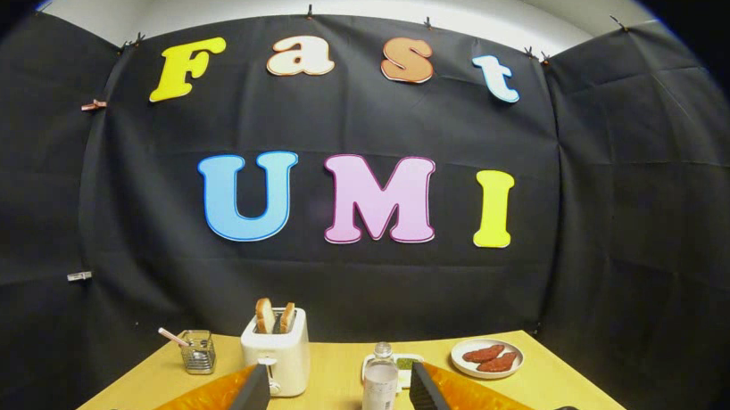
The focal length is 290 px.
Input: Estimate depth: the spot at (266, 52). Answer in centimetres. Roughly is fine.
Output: 90 centimetres from the camera.
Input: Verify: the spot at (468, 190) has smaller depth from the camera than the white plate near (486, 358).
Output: No.
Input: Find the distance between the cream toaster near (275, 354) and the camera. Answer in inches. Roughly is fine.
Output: Looks like 17 inches.
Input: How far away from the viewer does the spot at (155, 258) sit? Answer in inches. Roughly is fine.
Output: Depth: 29 inches.
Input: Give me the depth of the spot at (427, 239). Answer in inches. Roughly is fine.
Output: Close to 36 inches.
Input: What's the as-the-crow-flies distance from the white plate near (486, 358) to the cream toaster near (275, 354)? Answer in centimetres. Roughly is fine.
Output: About 53 centimetres apart.
